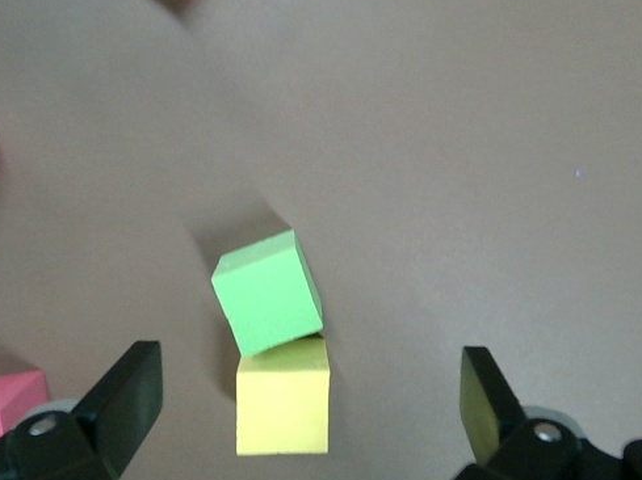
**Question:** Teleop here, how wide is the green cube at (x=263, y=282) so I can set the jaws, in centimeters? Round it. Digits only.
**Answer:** 6

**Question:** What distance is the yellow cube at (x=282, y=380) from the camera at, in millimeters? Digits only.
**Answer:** 345

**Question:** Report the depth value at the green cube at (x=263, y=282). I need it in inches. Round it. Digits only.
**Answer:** 13

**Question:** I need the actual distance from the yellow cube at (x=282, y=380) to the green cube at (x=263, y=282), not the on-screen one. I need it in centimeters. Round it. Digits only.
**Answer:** 7

